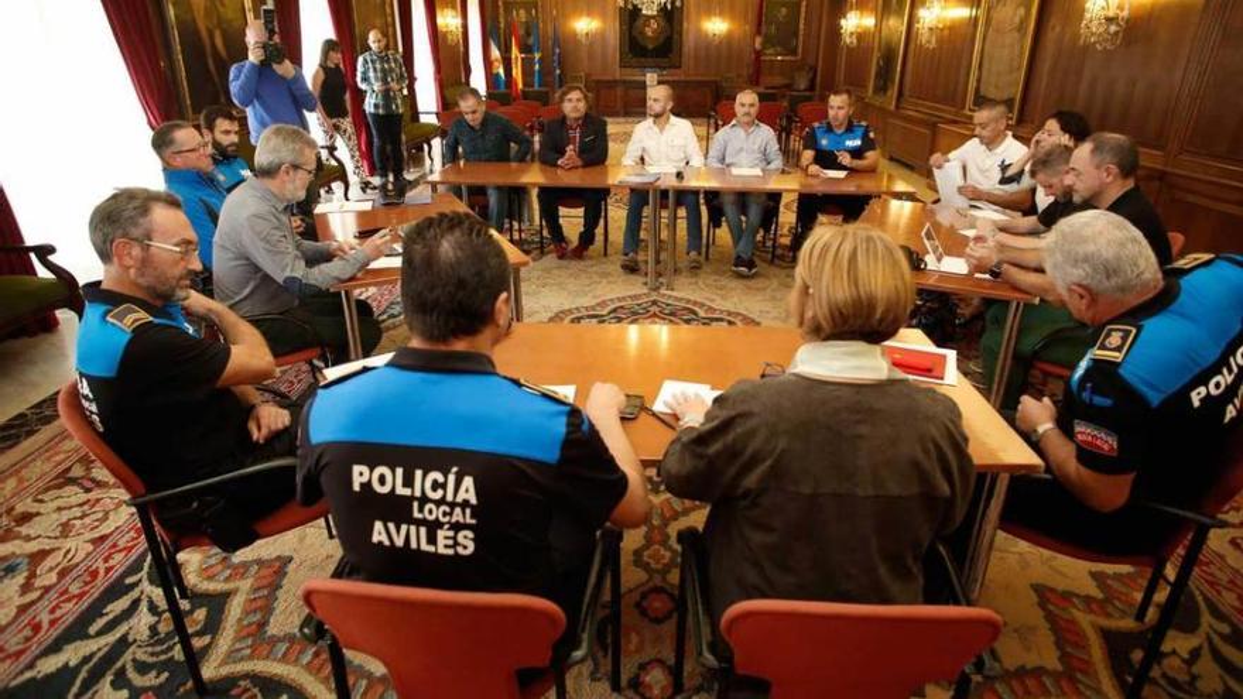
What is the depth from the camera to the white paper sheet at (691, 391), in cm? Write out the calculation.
Edge pixels: (659, 387), (719, 394)
Physical size across the view: about 17.1 cm
Size in pixels = sqrt((719 - 659)^2 + (394 - 387)^2) = 60 px
Focal length: about 690 px
Distance from the camera = focal length * physical size / size in pixels = 690 * 17.1 / 60 = 196.7 cm
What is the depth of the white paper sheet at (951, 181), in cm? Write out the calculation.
Edge pixels: (949, 160), (955, 207)
Physical size across the view: about 30.7 cm
Size in pixels = sqrt((955 - 949)^2 + (207 - 160)^2) = 47 px
Distance from the camera = focal length * physical size / size in pixels = 690 * 30.7 / 47 = 450.7 cm
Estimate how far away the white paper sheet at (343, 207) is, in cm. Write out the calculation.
Edge pixels: (314, 208), (373, 205)
Physical size across the view: about 35.4 cm
Size in pixels = sqrt((373 - 314)^2 + (208 - 205)^2) = 59 px
Distance from the camera = focal length * physical size / size in pixels = 690 * 35.4 / 59 = 414.0 cm
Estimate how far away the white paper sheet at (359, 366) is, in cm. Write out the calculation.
Edge pixels: (319, 377), (393, 355)
Physical size across the view: about 22.6 cm
Size in pixels = sqrt((393 - 319)^2 + (377 - 355)^2) = 77 px
Distance from the camera = focal length * physical size / size in pixels = 690 * 22.6 / 77 = 202.5 cm
